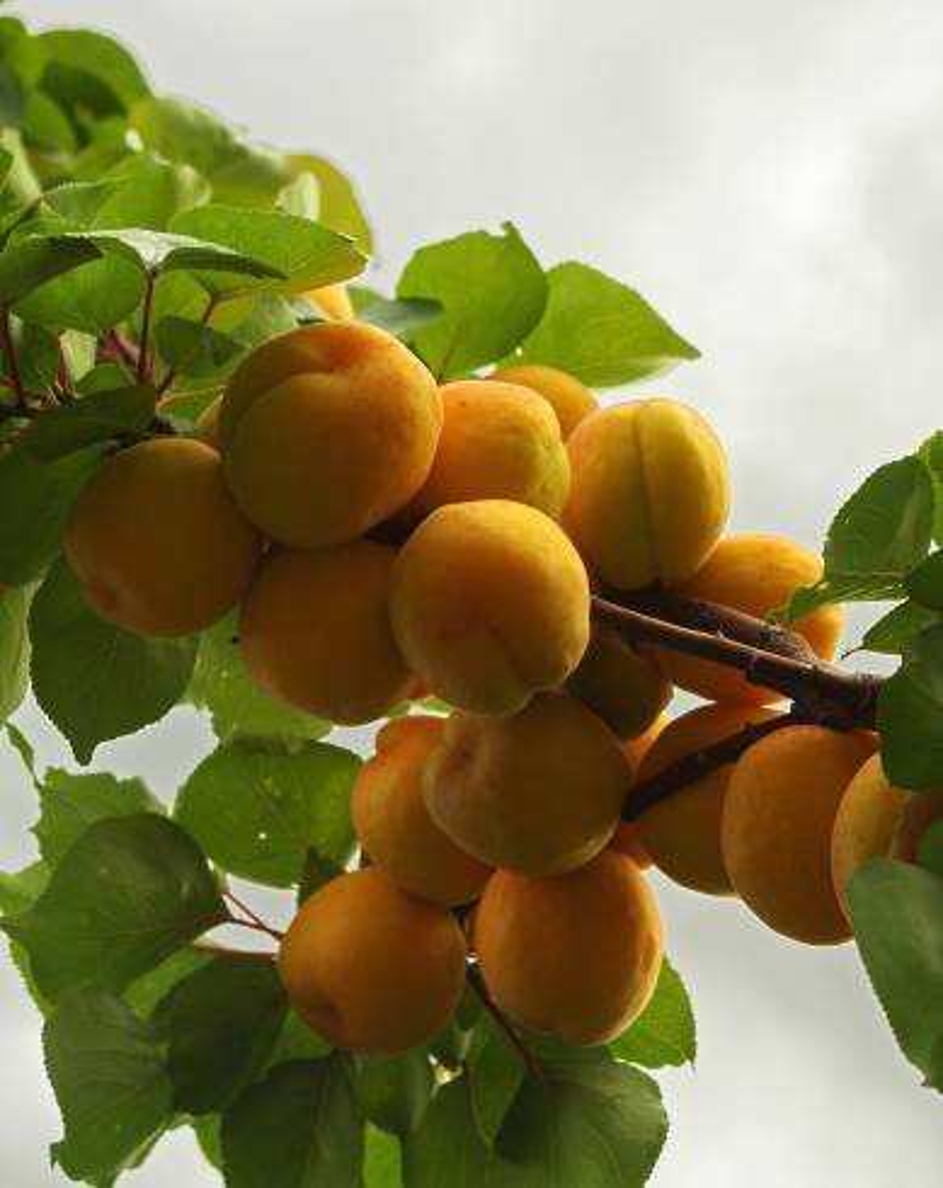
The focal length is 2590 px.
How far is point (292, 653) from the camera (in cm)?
53.3
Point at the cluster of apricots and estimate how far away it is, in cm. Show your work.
Pixel: (517, 655)
Opposite edges: (226, 386), (801, 939)
Size in the image = √((801 − 226)² + (939 − 386)²) = 798 px
Actual size ≈ 16.9 cm
Distance from the camera = focal length × actual size / size in the image = 2590 × 16.9 / 798 = 54.9 cm
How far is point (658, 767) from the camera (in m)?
0.57
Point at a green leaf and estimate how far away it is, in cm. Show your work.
Pixel: (100, 667)
Opposite edges: (32, 604), (156, 721)
Size in the image = √((156 − 32)² + (721 − 604)²) = 170 px
Actual size ≈ 4.0 cm
Distance from the camera = focal length × actual size / size in the image = 2590 × 4.0 / 170 = 60.9 cm
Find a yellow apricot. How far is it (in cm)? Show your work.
Pixel: (328, 432)
Opposite edges: (253, 522), (401, 343)
Size in the image = √((401 − 253)² + (522 − 343)²) = 232 px
Actual size ≈ 4.8 cm
Distance from the camera = focal length × actual size / size in the image = 2590 × 4.8 / 232 = 53.6 cm
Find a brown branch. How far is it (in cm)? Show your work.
Pixel: (759, 665)
Opposite edges: (592, 607), (876, 709)
Size in the image = √((876 − 592)² + (709 − 607)²) = 302 px
Actual size ≈ 6.2 cm
Distance from the camera = focal length × actual size / size in the image = 2590 × 6.2 / 302 = 53.2 cm
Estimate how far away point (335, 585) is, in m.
0.53
